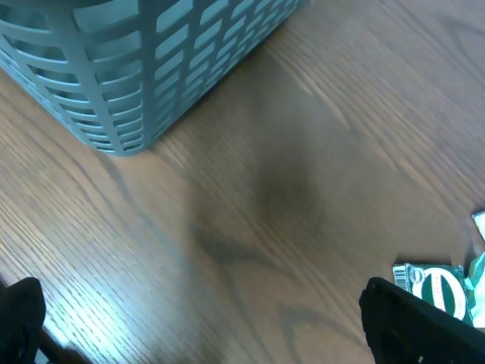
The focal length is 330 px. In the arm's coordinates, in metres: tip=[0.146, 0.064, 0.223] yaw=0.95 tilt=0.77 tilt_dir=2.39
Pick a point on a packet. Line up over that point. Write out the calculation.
Packet: pixel (434, 282)
Going straight down, the gripper lands at: (166, 290)
Gap right in the picture ≈ 0.268 m
Gap up in the picture ≈ 0.010 m
Picture right, in the arm's axes = (cos(yaw), sin(yaw)) = (cos(0.95), sin(0.95)) = (0.582, 0.813)
Picture up, in the arm's axes = (-sin(yaw), cos(yaw)) = (-0.813, 0.582)
Move = gap right × picture right + gap up × picture up = 0.268 × (0.582, 0.813) + 0.010 × (-0.813, 0.582) = (0.148, 0.224) m
Target = tip + move = (0.146, 0.064) + (0.148, 0.224) = (0.294, 0.288) m
Length of the move = √(0.148² + 0.224²) = 0.268 m
Already lined up (within 0.02 m)? 0.268 ≥ 0.02, so no
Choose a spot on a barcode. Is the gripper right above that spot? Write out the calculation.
Barcode: pixel (401, 268)
Going straight down, the gripper lands at: (166, 290)
Gap right in the picture ≈ 0.240 m
Gap up in the picture ≈ 0.023 m
Picture right, in the arm's axes = (cos(yaw), sin(yaw)) = (cos(0.95), sin(0.95)) = (0.582, 0.813)
Picture up, in the arm's axes = (-sin(yaw), cos(yaw)) = (-0.813, 0.582)
Move = gap right × picture right + gap up × picture up = 0.240 × (0.582, 0.813) + 0.023 × (-0.813, 0.582) = (0.121, 0.209) m
Target = tip + move = (0.146, 0.064) + (0.121, 0.209) = (0.267, 0.273) m
Length of the move = √(0.121² + 0.209²) = 0.241 m
Lined up (within 0.02 m)? 0.241 ≥ 0.02, so no
